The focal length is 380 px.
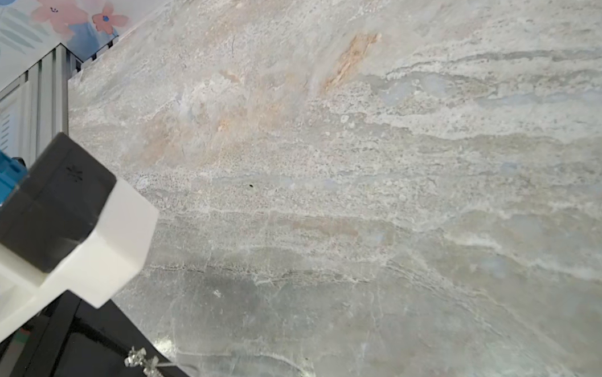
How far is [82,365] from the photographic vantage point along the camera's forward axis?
148mm

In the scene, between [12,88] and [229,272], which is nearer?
[229,272]

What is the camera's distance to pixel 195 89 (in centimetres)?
36.5

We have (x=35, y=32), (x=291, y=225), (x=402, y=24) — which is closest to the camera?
(x=291, y=225)

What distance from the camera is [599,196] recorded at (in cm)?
24.2

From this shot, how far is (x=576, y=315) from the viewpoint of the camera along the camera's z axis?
22.6 cm

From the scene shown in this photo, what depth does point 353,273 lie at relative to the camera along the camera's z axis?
0.855ft

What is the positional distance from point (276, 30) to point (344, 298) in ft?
0.748

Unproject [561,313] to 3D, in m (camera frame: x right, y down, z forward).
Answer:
(0.123, 0.058, 0.227)

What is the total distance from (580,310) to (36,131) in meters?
0.532

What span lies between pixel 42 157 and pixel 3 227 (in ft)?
0.080

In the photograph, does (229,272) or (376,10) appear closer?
(229,272)

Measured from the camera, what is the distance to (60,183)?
0.106m

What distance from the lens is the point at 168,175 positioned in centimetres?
33.8

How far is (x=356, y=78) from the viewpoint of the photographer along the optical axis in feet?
1.023

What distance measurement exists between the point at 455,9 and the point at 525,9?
0.039 meters

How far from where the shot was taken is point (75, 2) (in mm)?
453

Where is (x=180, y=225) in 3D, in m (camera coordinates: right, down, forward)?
(-0.105, 0.029, 0.314)

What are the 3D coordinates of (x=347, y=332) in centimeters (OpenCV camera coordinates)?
(2.5, 8.3, 24.9)

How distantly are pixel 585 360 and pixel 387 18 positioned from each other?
0.232m

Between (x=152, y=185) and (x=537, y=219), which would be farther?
(x=152, y=185)

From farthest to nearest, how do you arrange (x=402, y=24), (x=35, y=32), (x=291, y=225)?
1. (x=35, y=32)
2. (x=402, y=24)
3. (x=291, y=225)

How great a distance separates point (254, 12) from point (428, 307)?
284 mm
